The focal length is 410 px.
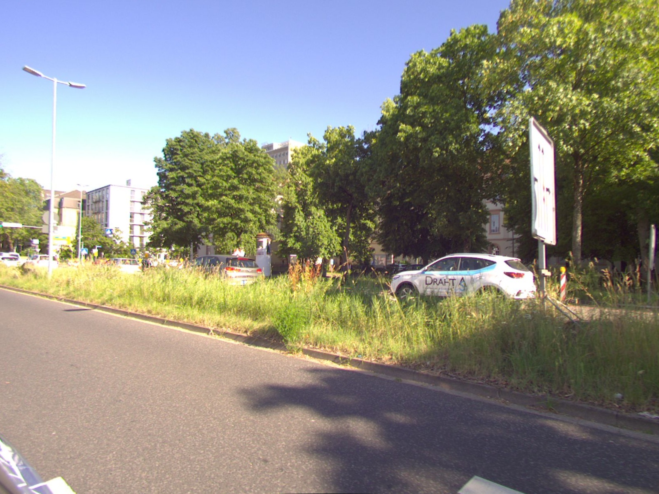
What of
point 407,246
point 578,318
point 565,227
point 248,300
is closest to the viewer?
point 578,318

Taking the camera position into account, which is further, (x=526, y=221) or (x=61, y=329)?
(x=526, y=221)

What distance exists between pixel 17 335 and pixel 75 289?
678 cm

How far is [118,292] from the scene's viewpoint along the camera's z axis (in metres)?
11.8

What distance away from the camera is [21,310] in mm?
11697

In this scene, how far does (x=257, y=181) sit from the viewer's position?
37.3m

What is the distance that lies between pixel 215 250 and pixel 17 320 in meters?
52.0

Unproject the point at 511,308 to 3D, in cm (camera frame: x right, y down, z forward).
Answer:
(230, 76, 520)

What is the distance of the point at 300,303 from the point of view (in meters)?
7.43

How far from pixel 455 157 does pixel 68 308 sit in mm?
16024

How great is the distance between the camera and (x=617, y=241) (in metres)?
30.8

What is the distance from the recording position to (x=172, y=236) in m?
45.8

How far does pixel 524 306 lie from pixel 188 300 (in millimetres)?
7034

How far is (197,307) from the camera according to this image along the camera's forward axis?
9.02 m

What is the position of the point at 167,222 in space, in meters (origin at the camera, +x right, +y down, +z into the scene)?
(-18.77, -2.82, 47.49)

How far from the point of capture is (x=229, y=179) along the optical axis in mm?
38277

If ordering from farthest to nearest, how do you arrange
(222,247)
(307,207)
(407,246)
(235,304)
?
(307,207) → (222,247) → (407,246) → (235,304)

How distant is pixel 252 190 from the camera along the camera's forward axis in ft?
123

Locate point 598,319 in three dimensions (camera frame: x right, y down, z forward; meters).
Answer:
(3.29, 0.86, 5.03)

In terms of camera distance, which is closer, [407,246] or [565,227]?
[565,227]

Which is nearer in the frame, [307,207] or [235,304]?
[235,304]

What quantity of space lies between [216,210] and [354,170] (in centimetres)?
1856

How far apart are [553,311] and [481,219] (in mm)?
17348
